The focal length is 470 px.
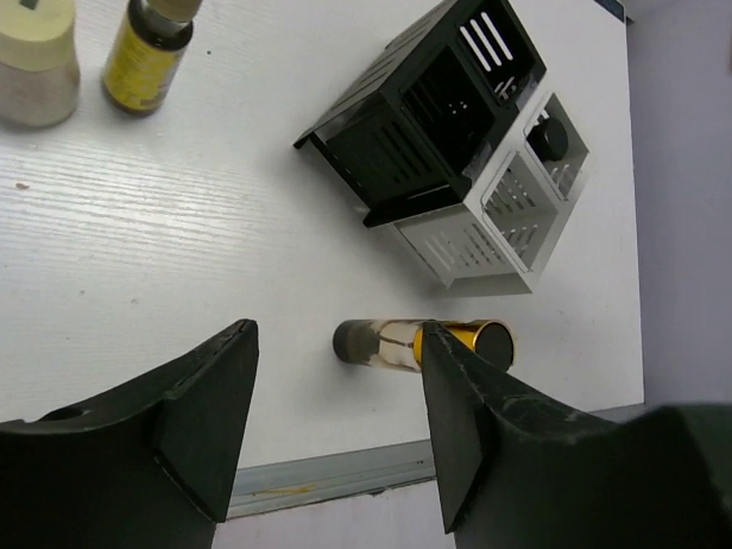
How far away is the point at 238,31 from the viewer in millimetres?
404

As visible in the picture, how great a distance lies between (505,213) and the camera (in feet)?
1.54

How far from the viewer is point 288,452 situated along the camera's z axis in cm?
40.4

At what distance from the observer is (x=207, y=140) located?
38.1cm

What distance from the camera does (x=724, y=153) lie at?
756 millimetres

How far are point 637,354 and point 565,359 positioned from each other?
210 millimetres

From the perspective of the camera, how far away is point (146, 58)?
0.906 ft

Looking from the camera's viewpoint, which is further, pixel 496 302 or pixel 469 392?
pixel 496 302

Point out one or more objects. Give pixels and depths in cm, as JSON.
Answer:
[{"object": "cream bottle", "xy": [25, 61], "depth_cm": 24.0}]

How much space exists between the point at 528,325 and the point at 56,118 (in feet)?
1.78

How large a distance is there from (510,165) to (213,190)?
26.0 cm

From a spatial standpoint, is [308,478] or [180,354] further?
[308,478]

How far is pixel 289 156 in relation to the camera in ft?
1.39

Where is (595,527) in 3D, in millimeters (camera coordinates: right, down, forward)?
(23, 25, 46)

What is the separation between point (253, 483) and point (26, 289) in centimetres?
22.7

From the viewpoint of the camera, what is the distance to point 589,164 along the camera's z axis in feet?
1.56

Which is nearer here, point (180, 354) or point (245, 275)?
point (180, 354)

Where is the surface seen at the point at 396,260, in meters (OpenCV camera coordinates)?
(0.031, -0.014, 0.487)
